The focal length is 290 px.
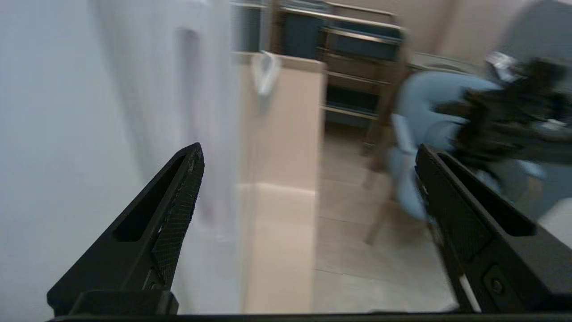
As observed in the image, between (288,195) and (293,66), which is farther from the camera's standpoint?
(293,66)

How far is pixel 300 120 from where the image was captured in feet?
2.202

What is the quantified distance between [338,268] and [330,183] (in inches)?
23.93

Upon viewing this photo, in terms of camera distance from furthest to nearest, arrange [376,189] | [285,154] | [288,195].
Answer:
1. [376,189]
2. [285,154]
3. [288,195]

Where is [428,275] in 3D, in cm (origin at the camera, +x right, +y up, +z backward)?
(74.8, -58.7, -150.9)

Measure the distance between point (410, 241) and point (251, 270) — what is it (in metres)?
1.532

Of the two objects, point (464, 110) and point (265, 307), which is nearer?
point (265, 307)

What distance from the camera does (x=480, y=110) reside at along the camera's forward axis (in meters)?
0.569

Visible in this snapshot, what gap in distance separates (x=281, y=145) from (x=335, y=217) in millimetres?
1209

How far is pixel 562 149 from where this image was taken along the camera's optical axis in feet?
1.807

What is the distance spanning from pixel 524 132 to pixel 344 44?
1.407 metres

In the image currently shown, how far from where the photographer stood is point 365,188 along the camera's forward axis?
1927 mm

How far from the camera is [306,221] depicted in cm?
43.9

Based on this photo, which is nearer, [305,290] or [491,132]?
[305,290]

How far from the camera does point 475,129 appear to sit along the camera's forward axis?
0.590 m

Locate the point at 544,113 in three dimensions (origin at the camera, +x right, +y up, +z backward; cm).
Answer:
(46.9, 9.0, -52.1)

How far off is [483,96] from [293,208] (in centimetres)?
43.6

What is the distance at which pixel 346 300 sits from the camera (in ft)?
4.402

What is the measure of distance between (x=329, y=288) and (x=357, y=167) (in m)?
0.960

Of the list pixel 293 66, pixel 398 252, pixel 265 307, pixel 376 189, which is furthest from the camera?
pixel 376 189

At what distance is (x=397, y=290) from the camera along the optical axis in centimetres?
141.9

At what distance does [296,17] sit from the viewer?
1.674 m

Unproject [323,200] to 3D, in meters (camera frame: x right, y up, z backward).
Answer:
(0.230, -0.222, -1.771)
